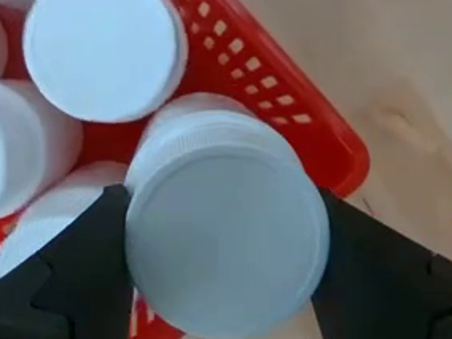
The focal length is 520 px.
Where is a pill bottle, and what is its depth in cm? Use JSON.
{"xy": [222, 220], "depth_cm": 8.7}
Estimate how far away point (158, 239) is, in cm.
8.8
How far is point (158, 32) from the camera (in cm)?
11.9
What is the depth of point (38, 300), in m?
0.062
